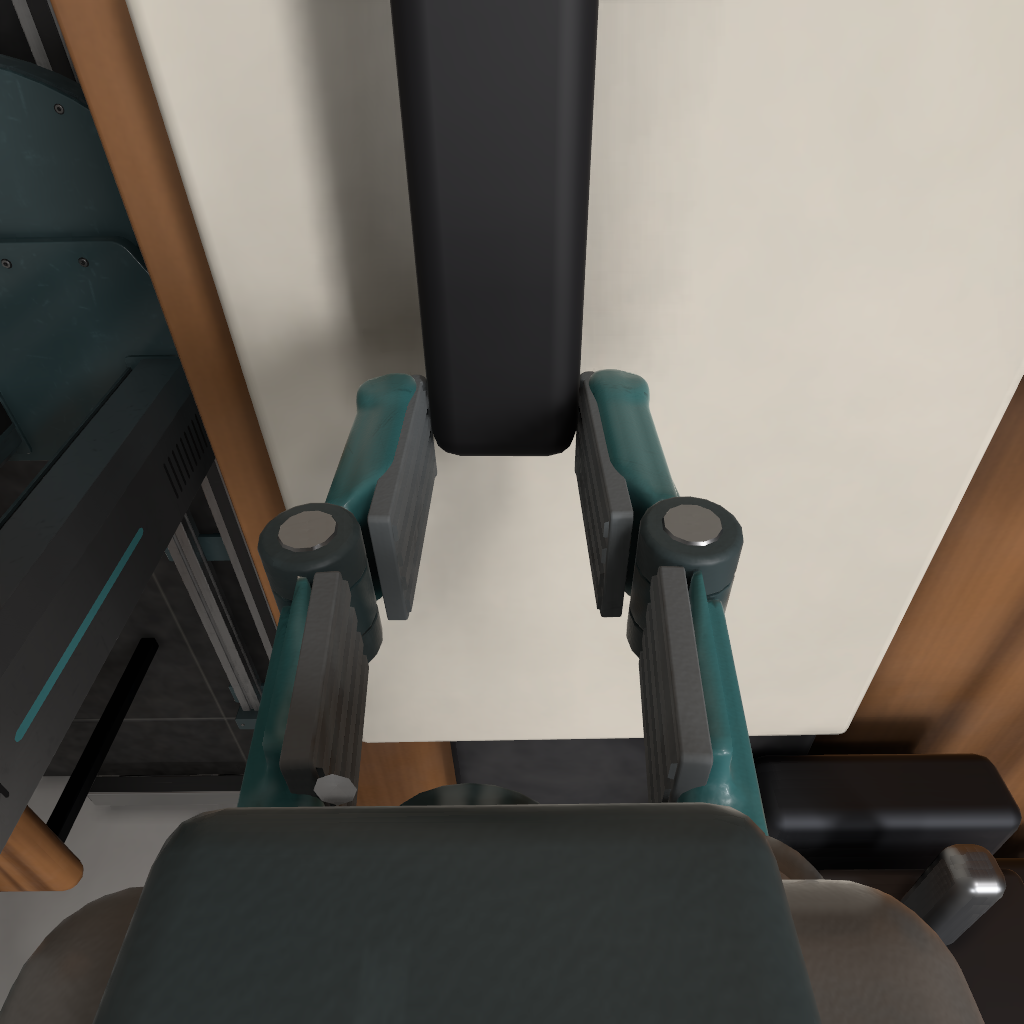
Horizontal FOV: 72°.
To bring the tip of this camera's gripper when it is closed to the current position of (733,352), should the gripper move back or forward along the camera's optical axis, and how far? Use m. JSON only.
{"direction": "forward", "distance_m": 0.045}

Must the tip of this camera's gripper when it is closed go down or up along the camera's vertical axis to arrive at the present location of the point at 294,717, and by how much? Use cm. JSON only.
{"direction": "down", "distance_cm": 3.3}

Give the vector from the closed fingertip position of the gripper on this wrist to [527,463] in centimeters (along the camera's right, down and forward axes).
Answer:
(0.6, -0.5, 6.8)

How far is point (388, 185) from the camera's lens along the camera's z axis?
155mm

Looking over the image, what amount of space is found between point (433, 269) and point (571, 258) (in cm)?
2.3

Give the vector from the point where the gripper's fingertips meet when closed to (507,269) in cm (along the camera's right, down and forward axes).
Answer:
(0.1, -3.2, -1.8)

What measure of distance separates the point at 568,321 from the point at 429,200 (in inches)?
1.21

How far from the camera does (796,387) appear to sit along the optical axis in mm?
188

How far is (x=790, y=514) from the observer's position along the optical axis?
217mm

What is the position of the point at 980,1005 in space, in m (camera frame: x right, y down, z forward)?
(0.169, 0.178, 0.254)

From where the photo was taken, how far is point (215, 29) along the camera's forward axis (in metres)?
0.137

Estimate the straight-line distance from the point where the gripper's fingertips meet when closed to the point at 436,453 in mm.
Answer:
69

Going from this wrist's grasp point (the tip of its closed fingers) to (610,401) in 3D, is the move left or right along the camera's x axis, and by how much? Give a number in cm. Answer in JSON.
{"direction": "right", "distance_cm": 2.0}

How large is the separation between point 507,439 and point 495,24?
0.221 ft

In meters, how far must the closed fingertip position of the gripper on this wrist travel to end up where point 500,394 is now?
0.014

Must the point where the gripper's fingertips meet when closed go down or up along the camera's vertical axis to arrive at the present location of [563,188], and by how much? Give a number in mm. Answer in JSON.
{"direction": "up", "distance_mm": 42}

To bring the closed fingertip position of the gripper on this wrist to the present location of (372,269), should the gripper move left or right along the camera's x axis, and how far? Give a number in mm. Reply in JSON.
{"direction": "left", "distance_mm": 32}

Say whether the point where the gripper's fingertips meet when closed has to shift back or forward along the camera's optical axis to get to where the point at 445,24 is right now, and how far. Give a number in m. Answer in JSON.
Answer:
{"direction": "back", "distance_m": 0.038}

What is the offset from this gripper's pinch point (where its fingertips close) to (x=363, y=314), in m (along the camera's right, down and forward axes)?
(-0.035, -0.040, 0.038)

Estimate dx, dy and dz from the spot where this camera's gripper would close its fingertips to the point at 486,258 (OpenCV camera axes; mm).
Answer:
(-3, -33, -19)
